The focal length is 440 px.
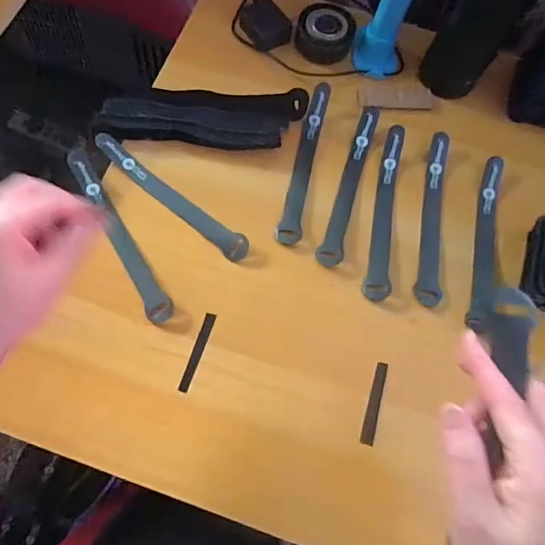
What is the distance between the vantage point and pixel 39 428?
33.8 centimetres

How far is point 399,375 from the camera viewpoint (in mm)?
422

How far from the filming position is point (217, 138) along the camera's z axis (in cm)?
49.0

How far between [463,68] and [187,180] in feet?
1.155

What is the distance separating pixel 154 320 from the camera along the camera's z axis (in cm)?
40.3

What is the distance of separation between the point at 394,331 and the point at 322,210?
5.52 inches

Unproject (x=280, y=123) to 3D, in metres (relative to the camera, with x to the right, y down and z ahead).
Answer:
(0.008, -0.168, 0.492)

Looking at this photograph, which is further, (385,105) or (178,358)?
(385,105)

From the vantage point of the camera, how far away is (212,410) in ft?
1.292

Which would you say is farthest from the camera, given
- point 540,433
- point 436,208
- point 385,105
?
point 385,105

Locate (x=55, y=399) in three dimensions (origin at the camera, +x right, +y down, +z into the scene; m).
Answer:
(-0.173, 0.101, 0.351)

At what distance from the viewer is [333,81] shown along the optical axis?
0.542 meters

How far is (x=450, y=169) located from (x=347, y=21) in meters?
0.226

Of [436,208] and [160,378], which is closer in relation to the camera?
[160,378]

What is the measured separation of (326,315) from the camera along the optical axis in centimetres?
43.3

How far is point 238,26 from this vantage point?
0.552 m

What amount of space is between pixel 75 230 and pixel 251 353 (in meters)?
0.196

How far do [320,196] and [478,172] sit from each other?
0.185 metres

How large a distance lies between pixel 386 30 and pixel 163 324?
423mm

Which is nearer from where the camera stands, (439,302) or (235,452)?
(235,452)

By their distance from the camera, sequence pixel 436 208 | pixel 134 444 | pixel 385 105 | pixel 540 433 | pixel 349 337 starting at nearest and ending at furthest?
pixel 540 433 → pixel 134 444 → pixel 349 337 → pixel 436 208 → pixel 385 105

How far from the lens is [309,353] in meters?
0.424

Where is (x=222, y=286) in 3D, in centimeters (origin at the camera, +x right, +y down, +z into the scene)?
(-4.9, 1.3, 43.3)
